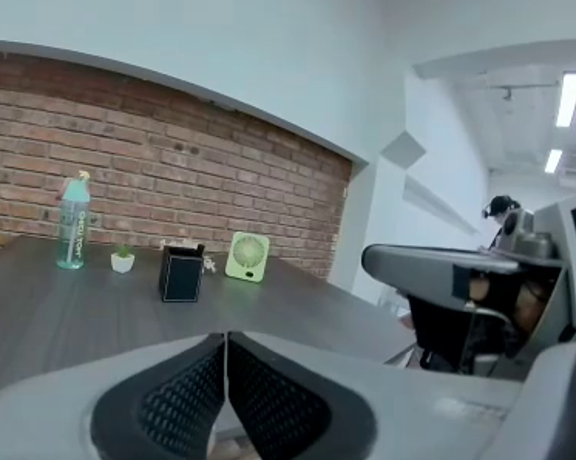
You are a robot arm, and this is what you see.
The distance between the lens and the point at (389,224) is 167.4 cm.
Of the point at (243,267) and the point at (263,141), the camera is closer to the point at (243,267).
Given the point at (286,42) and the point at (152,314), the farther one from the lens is the point at (286,42).
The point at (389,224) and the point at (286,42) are 132.7 cm apart.
